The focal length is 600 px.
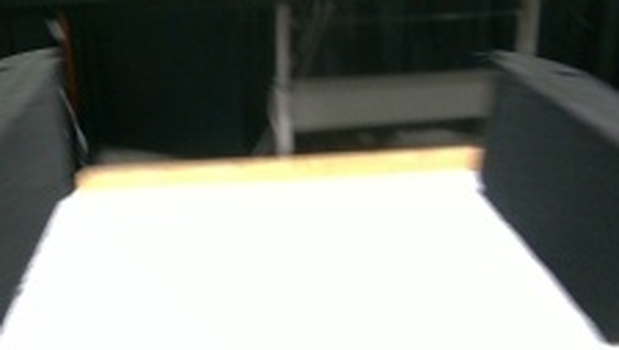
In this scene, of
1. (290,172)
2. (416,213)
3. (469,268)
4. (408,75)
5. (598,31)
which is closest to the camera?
(469,268)

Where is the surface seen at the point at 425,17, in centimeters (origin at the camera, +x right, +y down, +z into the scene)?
(42.3, -58.7, 225.0)

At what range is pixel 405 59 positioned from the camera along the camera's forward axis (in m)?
2.303

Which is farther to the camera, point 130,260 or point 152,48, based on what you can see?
point 152,48

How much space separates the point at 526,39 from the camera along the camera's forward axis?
190.7 centimetres

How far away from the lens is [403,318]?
0.336 meters

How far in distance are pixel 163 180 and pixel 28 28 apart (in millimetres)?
1086

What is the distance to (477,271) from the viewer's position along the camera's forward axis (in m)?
0.386

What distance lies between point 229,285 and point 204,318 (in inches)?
1.32

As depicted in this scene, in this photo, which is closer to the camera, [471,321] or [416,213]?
[471,321]

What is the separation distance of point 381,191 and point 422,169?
68mm

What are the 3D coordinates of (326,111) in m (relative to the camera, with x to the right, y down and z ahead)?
(0.047, -0.206, 1.931)

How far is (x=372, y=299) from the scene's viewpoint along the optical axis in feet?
1.157

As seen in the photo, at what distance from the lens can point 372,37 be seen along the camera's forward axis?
225.8 cm

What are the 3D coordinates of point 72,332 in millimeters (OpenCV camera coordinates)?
(-126, 83, 311)

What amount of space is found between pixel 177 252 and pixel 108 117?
1807 millimetres

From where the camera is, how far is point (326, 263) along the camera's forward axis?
387 mm

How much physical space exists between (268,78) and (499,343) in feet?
5.553

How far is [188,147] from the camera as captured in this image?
7.058 feet

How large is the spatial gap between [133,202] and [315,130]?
5.021 feet

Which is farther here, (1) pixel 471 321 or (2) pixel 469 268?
(2) pixel 469 268

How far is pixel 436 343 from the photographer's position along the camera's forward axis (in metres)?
0.318

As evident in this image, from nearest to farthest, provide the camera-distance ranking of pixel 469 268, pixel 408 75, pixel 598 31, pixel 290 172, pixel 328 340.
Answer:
pixel 328 340, pixel 469 268, pixel 290 172, pixel 408 75, pixel 598 31
